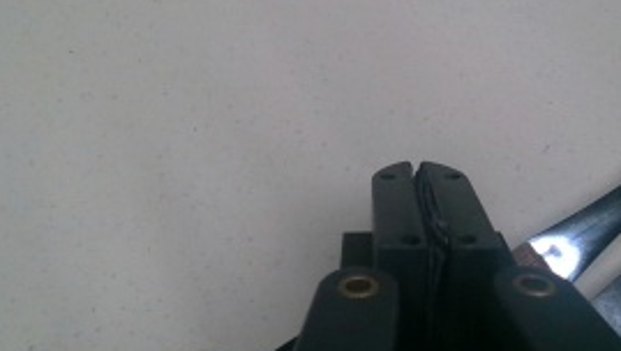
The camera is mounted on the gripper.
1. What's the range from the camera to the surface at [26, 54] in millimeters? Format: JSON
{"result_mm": 135}
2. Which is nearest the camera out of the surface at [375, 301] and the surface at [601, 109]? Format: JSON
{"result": "surface at [375, 301]"}
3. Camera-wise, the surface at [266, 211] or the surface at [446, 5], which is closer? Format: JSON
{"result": "surface at [266, 211]"}
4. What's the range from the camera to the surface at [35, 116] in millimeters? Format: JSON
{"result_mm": 128}
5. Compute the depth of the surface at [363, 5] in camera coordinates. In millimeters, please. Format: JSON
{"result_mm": 139}
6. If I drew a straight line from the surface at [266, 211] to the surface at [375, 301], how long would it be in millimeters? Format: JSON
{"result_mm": 52}
